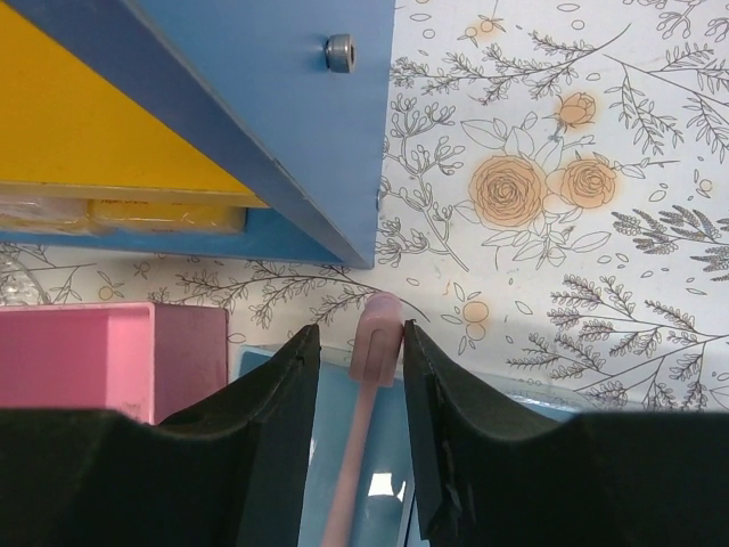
lateral correction for the pink bin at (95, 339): left
the toothbrush lateral offset from jaws: 0.6 cm to the right
